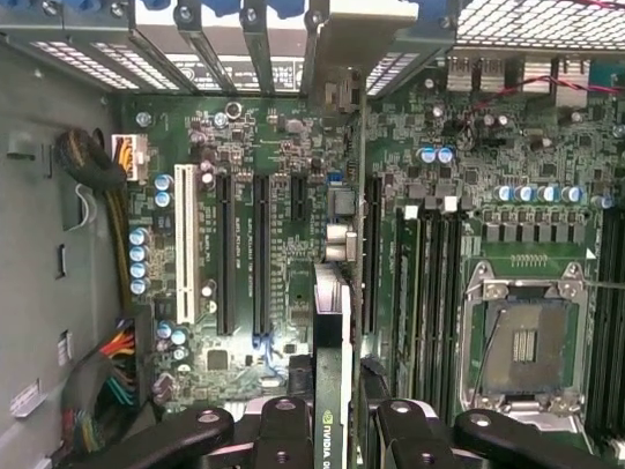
point 240,340 depth (from camera) - 10.3 inches.
point 275,91 camera distance - 9.3 inches.
depth at point 342,328 - 5.1 inches.
camera-to-point 119,408 distance - 9.1 inches.
